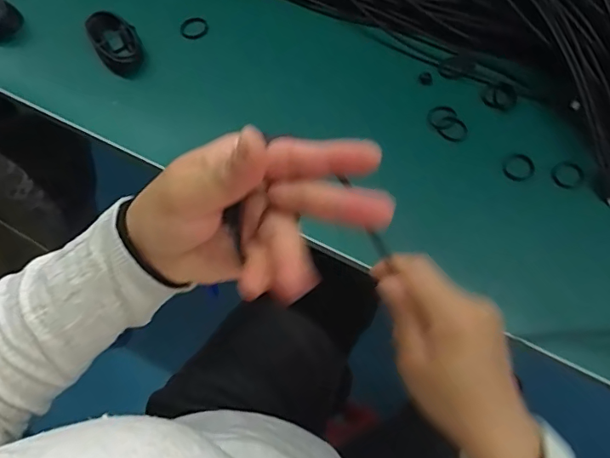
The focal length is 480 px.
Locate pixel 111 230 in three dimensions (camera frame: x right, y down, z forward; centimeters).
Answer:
(-11.0, 0.1, 27.0)

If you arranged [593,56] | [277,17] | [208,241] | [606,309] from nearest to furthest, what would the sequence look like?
1. [208,241]
2. [606,309]
3. [593,56]
4. [277,17]

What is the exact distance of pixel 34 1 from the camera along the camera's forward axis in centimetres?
51.6

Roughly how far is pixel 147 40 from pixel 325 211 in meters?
0.372

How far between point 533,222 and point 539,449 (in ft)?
0.670

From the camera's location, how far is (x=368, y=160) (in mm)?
231

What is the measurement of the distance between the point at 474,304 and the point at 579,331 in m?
0.129

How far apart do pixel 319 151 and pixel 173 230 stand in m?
0.083

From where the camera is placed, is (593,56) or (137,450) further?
(593,56)

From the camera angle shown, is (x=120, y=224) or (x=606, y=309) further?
(x=606, y=309)

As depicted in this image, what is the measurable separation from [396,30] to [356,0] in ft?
0.165

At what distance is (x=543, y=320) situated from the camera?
0.364m

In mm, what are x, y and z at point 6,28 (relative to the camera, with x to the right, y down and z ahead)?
(-316, -212, 504)

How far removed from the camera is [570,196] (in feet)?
1.381

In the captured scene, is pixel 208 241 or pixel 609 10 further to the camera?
pixel 609 10

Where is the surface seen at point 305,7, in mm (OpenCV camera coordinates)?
(0, -235, 506)

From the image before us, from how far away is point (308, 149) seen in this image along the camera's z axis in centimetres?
23.2

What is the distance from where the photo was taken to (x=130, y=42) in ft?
1.609

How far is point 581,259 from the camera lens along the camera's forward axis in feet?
1.290

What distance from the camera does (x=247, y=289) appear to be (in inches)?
8.50

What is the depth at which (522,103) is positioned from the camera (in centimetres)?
45.3

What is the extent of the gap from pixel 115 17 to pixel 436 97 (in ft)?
1.097

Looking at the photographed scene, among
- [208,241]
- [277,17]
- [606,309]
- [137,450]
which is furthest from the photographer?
[277,17]
